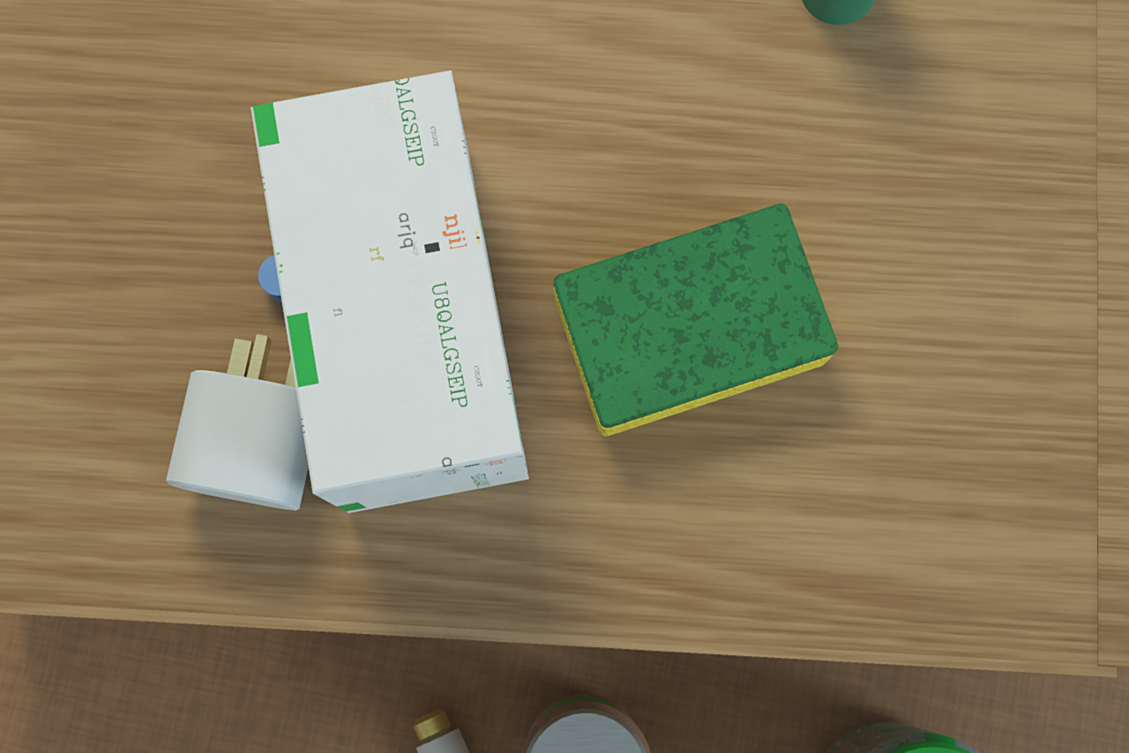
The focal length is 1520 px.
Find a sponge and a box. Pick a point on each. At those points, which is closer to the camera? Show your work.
Sponge: pixel (694, 319), depth ≈ 54.8 cm
Box: pixel (387, 294), depth ≈ 49.6 cm
Depths: 49.6 < 54.8
Closer: box
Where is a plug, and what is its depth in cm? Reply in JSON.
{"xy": [438, 734], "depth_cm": 82.8}
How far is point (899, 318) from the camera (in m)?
0.577
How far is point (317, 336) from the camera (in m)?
0.494
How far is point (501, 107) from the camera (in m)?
0.592
